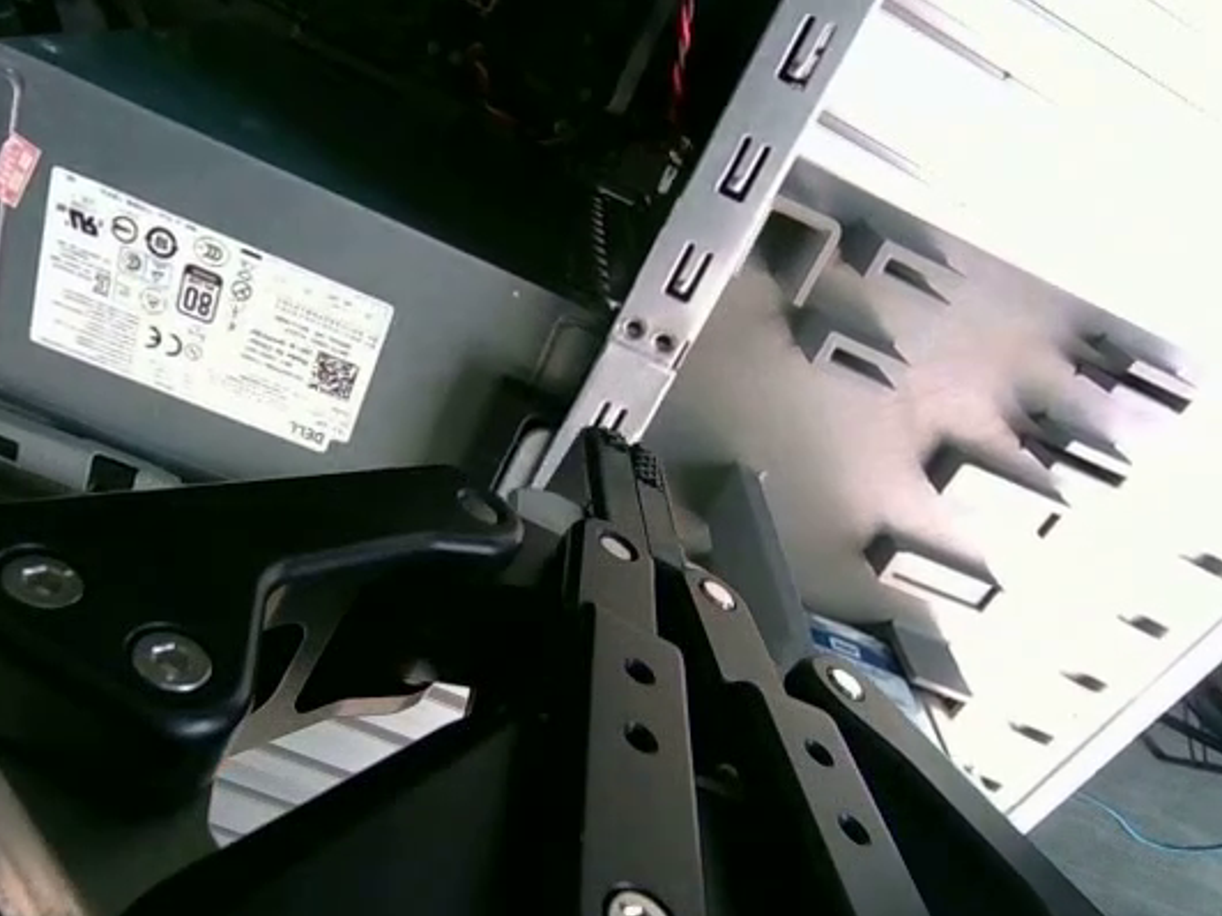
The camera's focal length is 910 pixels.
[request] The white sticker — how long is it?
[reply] 8 centimeters
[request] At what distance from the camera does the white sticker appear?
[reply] 21 centimeters
